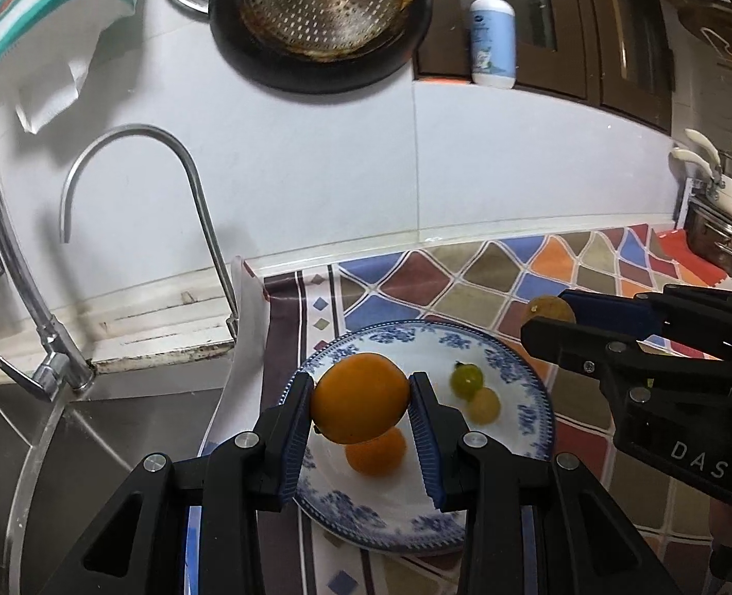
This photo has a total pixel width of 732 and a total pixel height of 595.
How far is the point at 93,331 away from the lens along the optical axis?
0.34m

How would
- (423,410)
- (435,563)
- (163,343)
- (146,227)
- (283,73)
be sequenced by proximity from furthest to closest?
(163,343) → (146,227) → (283,73) → (435,563) → (423,410)

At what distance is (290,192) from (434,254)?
0.19m

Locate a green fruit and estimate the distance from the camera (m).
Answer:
(466,380), 0.234 m

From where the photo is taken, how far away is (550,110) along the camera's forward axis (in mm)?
327

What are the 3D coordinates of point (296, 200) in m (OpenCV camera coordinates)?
(-0.078, -0.109, 0.341)

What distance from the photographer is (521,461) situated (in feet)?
0.22

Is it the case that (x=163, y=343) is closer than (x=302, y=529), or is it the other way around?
(x=302, y=529)

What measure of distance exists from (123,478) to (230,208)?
315mm

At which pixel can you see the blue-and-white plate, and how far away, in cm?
(528, 393), 22.8 cm

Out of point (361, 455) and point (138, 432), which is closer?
point (361, 455)

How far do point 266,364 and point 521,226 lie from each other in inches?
15.13

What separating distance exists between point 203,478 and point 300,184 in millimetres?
319

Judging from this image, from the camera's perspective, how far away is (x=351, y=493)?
179mm

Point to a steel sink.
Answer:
[29, 445]

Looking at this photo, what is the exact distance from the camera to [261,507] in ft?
0.20

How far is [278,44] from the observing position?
213 mm

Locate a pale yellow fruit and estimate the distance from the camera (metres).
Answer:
[484,406], 0.214 metres

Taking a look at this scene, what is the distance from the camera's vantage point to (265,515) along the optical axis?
176 mm

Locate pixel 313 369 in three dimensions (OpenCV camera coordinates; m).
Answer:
(-0.046, 0.064, 0.274)

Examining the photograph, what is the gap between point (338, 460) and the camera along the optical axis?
20.3 centimetres
